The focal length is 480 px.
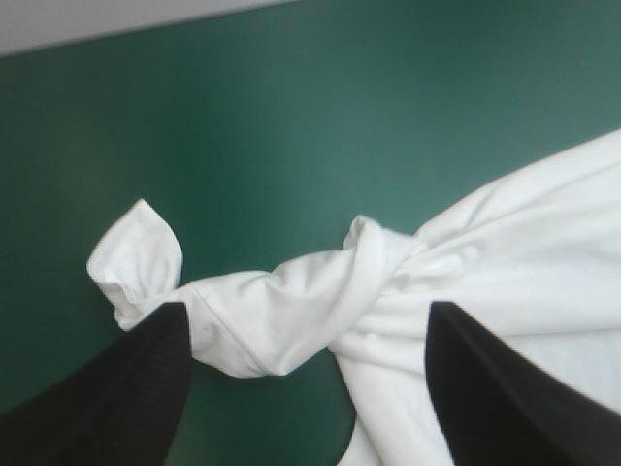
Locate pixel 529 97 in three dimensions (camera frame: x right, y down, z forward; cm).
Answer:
(18.0, -9.0, 39.1)

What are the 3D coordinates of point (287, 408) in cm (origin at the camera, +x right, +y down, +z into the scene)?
(-1.3, 13.9, 33.7)

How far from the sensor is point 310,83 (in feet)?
1.309

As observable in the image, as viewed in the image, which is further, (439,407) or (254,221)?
(254,221)

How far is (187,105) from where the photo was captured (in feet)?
1.303

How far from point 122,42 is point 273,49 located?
128 mm

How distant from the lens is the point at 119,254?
346 mm

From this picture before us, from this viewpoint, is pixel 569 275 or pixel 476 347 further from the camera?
pixel 569 275

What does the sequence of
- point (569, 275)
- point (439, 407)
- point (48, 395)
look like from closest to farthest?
1. point (48, 395)
2. point (439, 407)
3. point (569, 275)

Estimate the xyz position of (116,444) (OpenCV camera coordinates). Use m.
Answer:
(-0.031, 0.038, 0.078)

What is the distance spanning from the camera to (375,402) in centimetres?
32.9

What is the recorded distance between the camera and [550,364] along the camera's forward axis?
1.103ft

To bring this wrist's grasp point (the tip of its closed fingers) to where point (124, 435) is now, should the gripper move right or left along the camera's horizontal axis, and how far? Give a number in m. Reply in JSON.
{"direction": "left", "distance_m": 0.032}

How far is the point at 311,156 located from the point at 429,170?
9.4 centimetres

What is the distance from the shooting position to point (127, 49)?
16.10 inches

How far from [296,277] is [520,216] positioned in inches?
6.26

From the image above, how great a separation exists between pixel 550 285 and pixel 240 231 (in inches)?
8.88

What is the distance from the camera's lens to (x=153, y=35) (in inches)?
16.24

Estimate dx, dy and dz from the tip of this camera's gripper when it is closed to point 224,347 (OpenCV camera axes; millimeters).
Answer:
(-53, 55, 183)

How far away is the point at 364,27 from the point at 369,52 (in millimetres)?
23

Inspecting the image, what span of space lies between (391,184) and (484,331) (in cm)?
28.2

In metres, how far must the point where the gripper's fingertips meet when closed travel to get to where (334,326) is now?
0.193

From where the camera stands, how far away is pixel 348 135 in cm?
38.8

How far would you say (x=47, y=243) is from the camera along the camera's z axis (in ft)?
1.222

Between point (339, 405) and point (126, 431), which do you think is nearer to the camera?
point (126, 431)

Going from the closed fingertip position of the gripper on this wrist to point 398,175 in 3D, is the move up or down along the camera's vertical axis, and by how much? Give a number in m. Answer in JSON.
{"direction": "up", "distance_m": 0.058}

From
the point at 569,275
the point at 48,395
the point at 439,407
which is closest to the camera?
the point at 48,395
